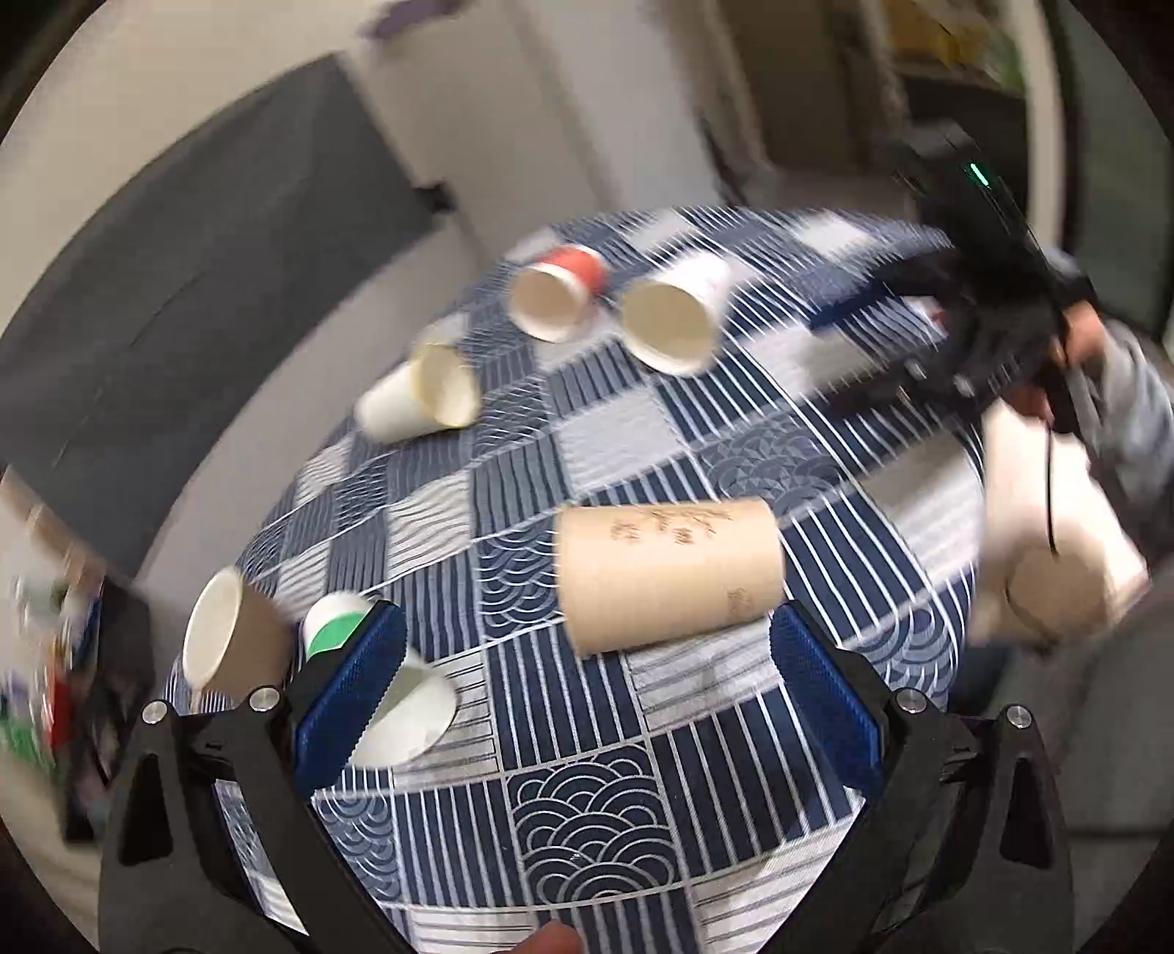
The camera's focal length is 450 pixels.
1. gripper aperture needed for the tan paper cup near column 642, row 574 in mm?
Probably around 59mm.
